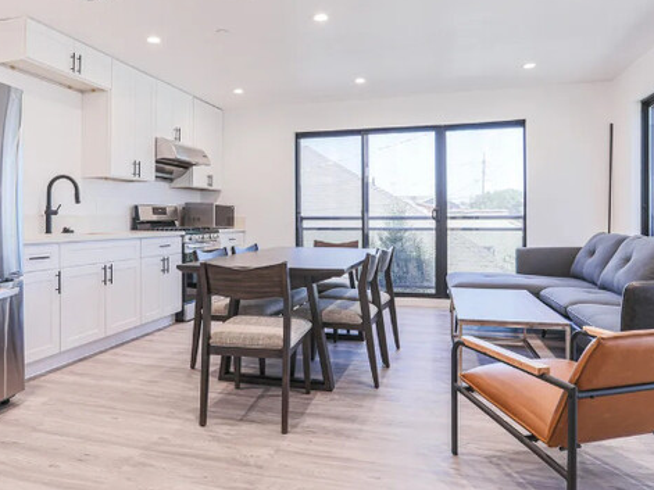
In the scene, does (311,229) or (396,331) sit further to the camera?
(311,229)

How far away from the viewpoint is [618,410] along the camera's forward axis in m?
1.65

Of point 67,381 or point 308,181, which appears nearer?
point 67,381

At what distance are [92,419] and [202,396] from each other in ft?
2.04

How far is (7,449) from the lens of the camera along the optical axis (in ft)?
6.83

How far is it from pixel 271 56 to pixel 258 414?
3.10 m

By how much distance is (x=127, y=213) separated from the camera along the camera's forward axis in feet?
15.7

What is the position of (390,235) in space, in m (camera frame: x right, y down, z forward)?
(0.80, -0.13, 6.02)

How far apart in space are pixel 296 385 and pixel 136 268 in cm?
195

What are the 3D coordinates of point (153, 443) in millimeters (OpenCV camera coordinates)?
(-820, 932, 2171)

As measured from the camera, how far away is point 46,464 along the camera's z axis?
6.43 feet

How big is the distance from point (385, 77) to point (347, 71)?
0.47 metres

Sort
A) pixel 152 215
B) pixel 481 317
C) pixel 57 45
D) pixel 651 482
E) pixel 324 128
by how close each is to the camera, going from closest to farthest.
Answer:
pixel 651 482 → pixel 481 317 → pixel 57 45 → pixel 152 215 → pixel 324 128

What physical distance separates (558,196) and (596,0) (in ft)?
8.62

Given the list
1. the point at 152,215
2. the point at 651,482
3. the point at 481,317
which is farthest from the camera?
the point at 152,215

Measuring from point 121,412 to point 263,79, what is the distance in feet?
12.0

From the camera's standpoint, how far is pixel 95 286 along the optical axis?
347 centimetres

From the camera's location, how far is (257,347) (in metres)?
2.33

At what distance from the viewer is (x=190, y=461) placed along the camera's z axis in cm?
202

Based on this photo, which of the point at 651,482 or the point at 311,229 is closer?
the point at 651,482

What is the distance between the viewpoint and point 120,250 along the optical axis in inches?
148

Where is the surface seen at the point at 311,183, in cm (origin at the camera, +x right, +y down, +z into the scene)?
(-22, -82, 618)

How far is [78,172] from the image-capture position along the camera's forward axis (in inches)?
162
